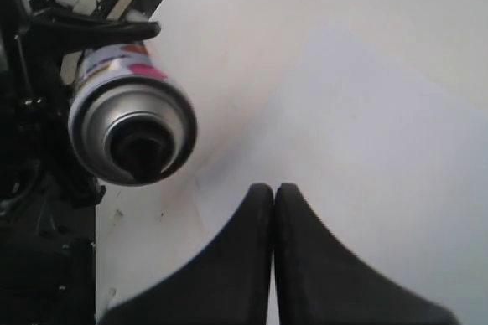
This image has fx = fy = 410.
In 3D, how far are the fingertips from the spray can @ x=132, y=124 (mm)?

Roughly 104 millimeters

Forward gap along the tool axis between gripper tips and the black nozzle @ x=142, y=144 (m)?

Roughly 0.080 meters

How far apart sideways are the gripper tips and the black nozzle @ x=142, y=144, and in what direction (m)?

0.060 meters to the left

